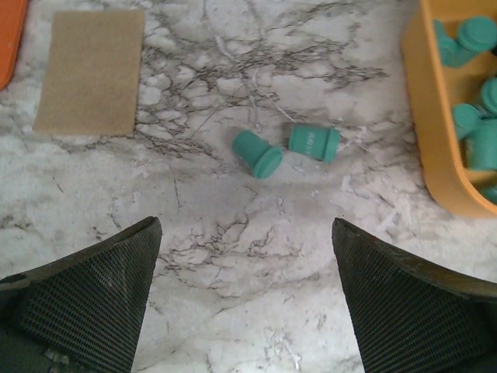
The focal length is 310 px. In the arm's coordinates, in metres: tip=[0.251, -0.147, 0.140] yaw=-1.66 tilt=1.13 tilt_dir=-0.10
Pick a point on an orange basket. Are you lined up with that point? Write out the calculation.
Orange basket: pixel (437, 87)
Spot straight below the gripper: (240, 243)
Offset right in the image ≈ 0.164 m
Offset up in the image ≈ 0.121 m
Image right, in the arm's axes = (cos(yaw), sin(yaw)) = (cos(-1.66), sin(-1.66)) = (-0.089, -0.996)
Image up, in the arm's axes = (-sin(yaw), cos(yaw)) = (0.996, -0.089)
Move = offset right · image right + offset up · image up = 0.164 · (-0.089, -0.996) + 0.121 · (0.996, -0.089) = (0.106, -0.174) m
New position = tip + move = (0.251, -0.147) + (0.106, -0.174) = (0.357, -0.321) m
Distance to move = √(0.106² + (-0.174)²) = 0.204 m
Lined up (within 0.02 m)? 0.204 ≥ 0.02, so no
